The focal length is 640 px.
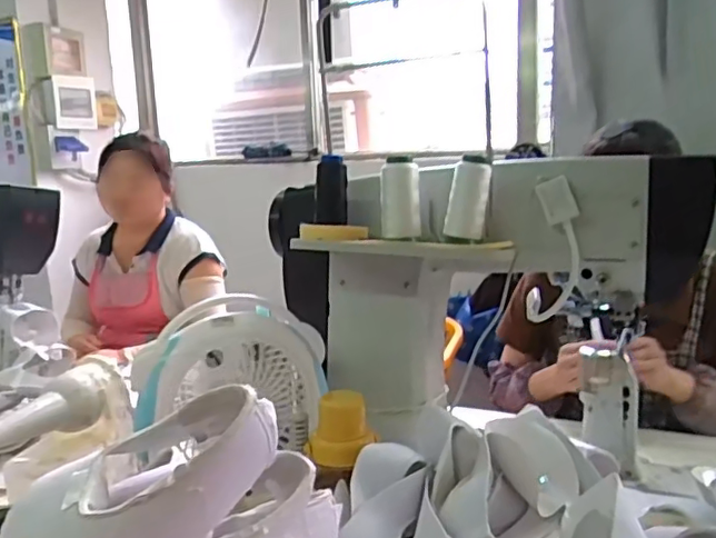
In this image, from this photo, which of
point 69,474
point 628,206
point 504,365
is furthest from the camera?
point 504,365

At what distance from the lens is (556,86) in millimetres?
2212

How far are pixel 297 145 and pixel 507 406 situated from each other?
1.847 m

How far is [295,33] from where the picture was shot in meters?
2.746

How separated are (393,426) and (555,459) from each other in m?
0.273

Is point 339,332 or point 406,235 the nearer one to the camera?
point 406,235

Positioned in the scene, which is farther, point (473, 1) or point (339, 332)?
point (473, 1)

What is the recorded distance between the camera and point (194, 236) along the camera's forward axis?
5.424ft

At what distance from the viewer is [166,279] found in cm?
163.9

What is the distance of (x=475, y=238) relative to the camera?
79.9 cm

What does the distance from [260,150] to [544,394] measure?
1.895m

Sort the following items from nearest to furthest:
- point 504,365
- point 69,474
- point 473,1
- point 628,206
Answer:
1. point 69,474
2. point 628,206
3. point 504,365
4. point 473,1

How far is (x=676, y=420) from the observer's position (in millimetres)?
1040

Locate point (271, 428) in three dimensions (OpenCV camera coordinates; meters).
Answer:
(-0.057, 0.106, 0.422)

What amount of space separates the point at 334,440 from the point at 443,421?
13.3 centimetres

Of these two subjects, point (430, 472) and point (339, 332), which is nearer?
point (430, 472)

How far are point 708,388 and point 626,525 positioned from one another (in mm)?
567

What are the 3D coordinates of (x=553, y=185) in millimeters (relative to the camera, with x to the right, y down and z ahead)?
(244, -105, 793)

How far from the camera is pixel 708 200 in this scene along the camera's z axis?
0.773 m

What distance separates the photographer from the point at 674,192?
83.1 centimetres

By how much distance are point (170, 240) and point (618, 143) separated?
1.121 m

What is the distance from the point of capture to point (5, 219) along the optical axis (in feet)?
4.161

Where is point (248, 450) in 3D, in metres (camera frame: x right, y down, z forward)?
(-0.071, 0.117, 0.409)
